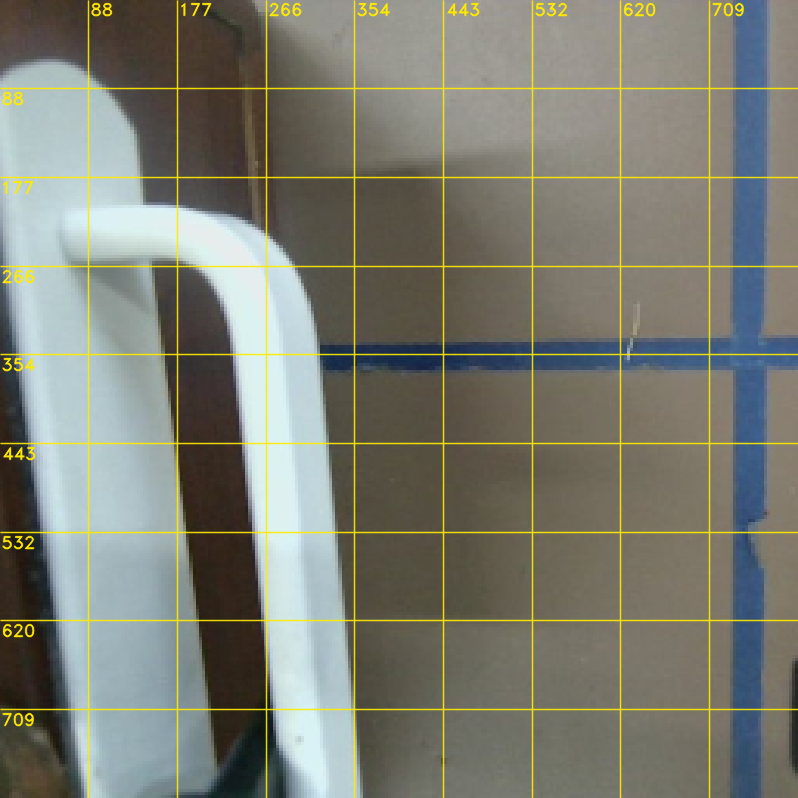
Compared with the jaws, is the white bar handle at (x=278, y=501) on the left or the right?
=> Left.
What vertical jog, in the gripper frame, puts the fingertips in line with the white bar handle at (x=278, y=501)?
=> 5 cm up.
